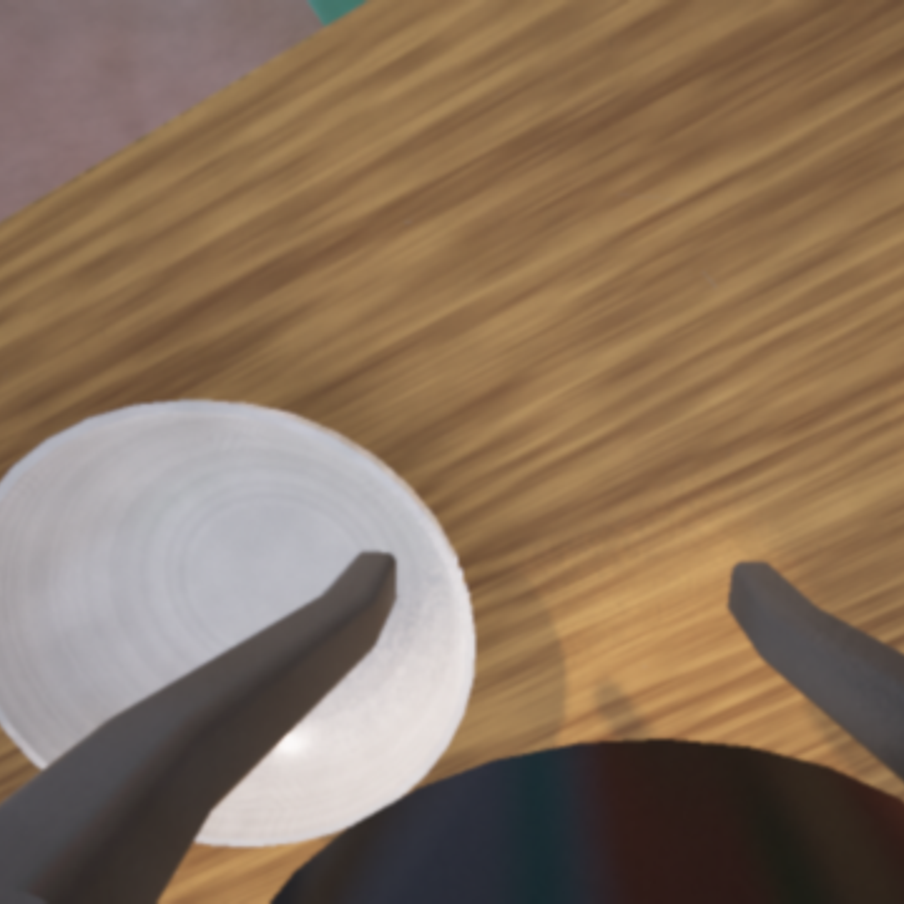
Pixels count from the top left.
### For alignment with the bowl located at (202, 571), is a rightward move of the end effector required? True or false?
False.

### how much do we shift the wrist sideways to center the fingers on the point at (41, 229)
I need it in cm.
17.1 cm to the left.

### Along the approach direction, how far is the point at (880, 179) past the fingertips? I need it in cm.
Approximately 9.6 cm.

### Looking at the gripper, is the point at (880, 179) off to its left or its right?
Right.

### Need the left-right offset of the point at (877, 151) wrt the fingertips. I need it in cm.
11.1 cm to the right.

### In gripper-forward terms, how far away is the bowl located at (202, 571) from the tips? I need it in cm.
Approximately 8.7 cm.

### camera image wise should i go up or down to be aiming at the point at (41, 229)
Up.

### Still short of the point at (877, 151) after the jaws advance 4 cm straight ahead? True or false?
True.

